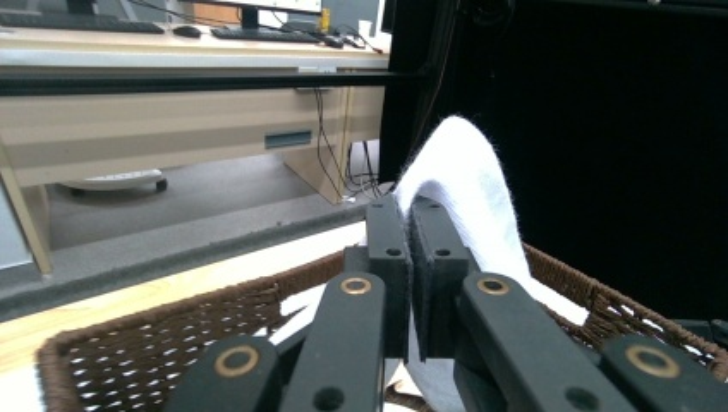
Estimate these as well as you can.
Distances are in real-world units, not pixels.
The direct distance between point (198, 174) and point (387, 83) works out to 3.9 feet.
The camera sees point (236, 266) at a depth of 1.7 feet.
The camera's distance to point (198, 174) comes out to 6.6 feet.
